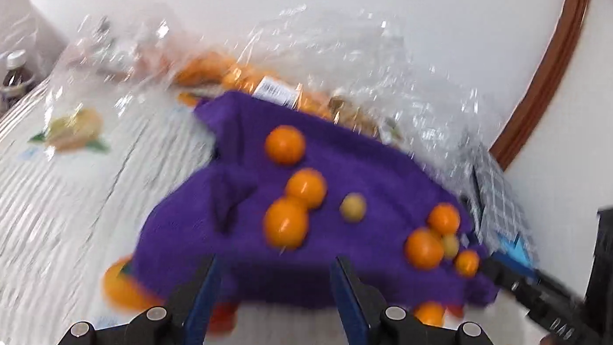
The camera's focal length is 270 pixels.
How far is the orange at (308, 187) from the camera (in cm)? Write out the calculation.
True size ~ 3.3 cm
Opposite edges: (291, 177), (324, 196)
Apparent size = sqrt((324 - 291)**2 + (196 - 177)**2) = 38 px
Depth = focal length * true size / apparent size = 270 * 3.3 / 38 = 23.4 cm
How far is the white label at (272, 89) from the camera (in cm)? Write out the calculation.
True size ~ 5.8 cm
Opposite edges: (258, 85), (298, 98)
Apparent size = sqrt((298 - 258)**2 + (98 - 85)**2) = 42 px
Depth = focal length * true size / apparent size = 270 * 5.8 / 42 = 37.3 cm
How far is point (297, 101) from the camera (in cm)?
35.4
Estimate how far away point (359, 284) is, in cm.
9.5
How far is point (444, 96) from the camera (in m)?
0.326
